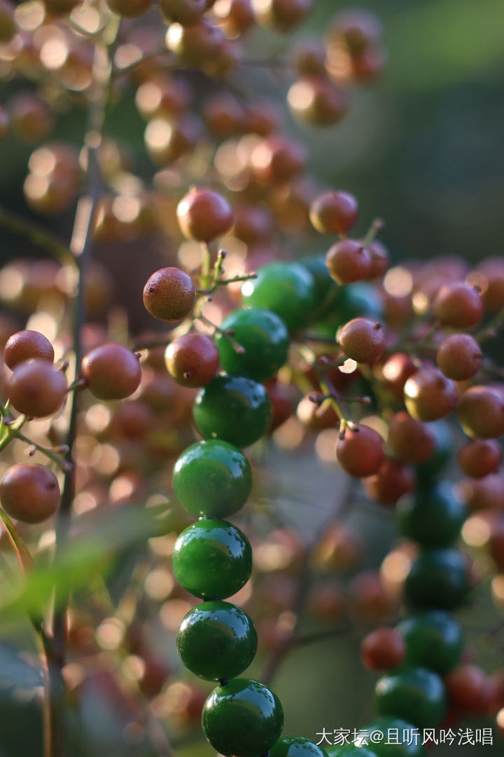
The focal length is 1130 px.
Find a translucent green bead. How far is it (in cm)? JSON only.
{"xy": [217, 640], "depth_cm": 14.1}
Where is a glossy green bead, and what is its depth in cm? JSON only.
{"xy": [211, 558], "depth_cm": 14.4}
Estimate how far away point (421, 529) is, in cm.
18.4
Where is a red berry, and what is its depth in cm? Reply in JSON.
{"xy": [36, 388], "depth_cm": 13.4}
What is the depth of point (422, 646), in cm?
17.5
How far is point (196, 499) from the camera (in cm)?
14.9
